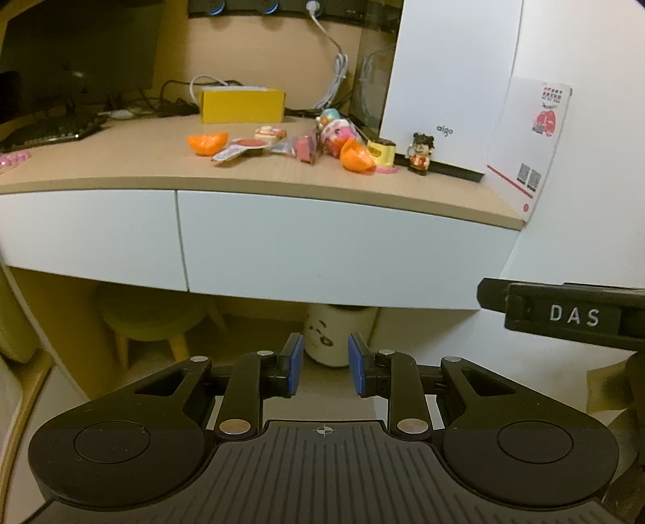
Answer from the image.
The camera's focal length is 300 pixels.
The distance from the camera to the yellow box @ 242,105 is 62 cm.
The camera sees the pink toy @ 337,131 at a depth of 42 cm.
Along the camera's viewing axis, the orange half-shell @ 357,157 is 39 cm out.
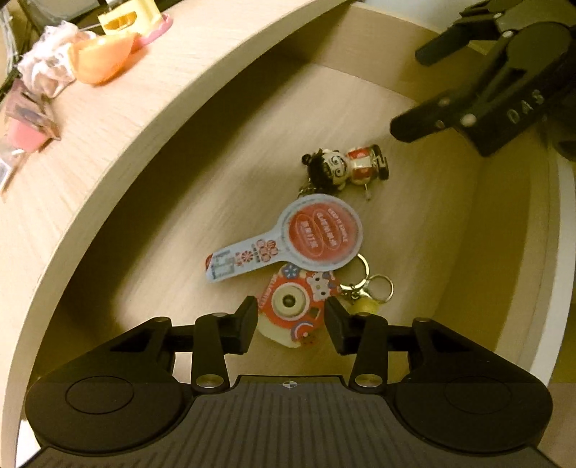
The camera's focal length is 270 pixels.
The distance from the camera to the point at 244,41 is 14 cm.
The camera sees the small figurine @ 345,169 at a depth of 21 cm.
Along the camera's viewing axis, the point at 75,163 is 11 cm out.
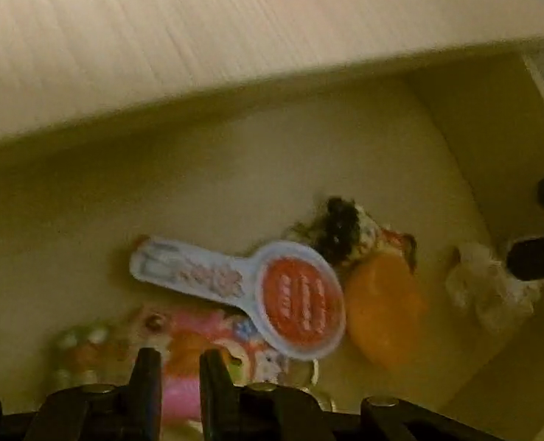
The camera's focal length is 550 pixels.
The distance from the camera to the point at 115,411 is 10 cm.
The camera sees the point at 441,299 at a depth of 36 cm.
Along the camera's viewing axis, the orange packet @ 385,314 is 31 cm out.
